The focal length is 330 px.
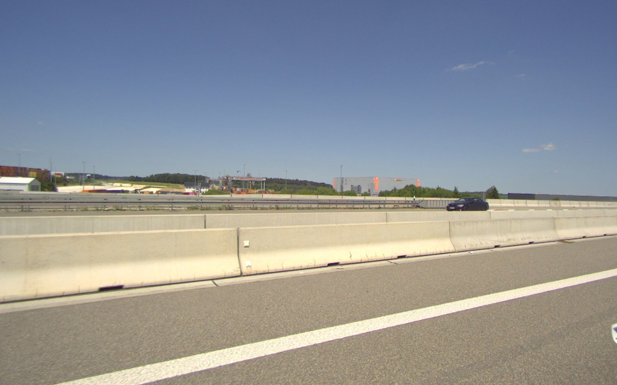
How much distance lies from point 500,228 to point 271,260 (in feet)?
26.3

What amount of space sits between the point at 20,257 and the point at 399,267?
6.26 metres

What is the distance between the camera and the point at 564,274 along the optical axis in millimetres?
6503

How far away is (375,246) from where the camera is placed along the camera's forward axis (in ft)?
25.2

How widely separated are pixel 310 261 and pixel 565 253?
7.04 metres

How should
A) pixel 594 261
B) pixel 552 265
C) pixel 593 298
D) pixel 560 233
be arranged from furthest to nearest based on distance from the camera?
pixel 560 233 > pixel 594 261 > pixel 552 265 > pixel 593 298

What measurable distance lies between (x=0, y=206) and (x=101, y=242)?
21.0 m

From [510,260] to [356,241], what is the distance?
373 centimetres

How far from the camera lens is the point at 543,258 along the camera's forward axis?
26.5 ft

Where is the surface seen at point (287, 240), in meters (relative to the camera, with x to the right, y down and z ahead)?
(-0.42, 0.91, 6.56)

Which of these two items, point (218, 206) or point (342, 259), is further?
point (218, 206)

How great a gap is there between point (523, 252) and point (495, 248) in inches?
30.5

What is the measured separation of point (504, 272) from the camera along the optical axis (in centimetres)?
654

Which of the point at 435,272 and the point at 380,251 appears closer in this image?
the point at 435,272

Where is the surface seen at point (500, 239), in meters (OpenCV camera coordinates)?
(5.96, 1.39, 10.34)

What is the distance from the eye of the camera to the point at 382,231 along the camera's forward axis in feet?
25.8

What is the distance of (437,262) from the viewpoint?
7.30 m

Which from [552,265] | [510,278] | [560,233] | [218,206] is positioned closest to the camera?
[510,278]

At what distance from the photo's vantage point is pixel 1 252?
437 centimetres

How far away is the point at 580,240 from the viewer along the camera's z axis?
454 inches

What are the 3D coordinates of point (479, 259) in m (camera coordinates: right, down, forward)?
(3.99, 1.51, 7.74)

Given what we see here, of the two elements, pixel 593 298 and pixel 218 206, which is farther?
pixel 218 206

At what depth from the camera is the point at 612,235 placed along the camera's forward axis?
13.4m
